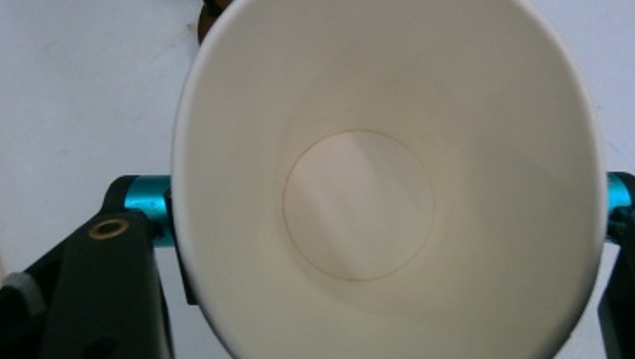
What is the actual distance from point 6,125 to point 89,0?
3.66 inches

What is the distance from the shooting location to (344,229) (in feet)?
0.380

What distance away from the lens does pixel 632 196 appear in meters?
0.073

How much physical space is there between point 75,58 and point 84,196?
0.090 m

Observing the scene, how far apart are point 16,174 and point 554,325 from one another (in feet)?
0.823

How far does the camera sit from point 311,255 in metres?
0.115

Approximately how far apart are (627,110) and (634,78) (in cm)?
2.2

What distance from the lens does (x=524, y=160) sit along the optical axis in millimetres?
81

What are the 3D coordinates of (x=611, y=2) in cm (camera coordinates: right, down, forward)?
(18.5, -11.1, 22.4)

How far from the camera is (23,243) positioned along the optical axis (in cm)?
19.7

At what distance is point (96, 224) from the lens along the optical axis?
6.9 cm

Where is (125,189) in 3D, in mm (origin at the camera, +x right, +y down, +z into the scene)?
(-39, 2, 79)

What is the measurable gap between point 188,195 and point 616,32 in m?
0.270

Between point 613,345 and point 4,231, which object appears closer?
point 613,345

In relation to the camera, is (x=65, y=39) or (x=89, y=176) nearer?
(x=89, y=176)

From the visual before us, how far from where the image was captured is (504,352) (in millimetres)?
67

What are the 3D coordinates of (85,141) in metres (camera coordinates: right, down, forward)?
(-0.127, -0.021, 0.213)

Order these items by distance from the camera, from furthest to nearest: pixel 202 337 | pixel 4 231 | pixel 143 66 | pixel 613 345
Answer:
1. pixel 143 66
2. pixel 4 231
3. pixel 202 337
4. pixel 613 345

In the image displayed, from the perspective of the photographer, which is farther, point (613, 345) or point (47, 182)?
point (47, 182)

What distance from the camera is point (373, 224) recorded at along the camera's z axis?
0.115 m

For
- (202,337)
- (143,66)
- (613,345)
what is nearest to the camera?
(613,345)

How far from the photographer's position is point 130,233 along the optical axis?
2.66 inches

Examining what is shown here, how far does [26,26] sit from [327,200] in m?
0.244
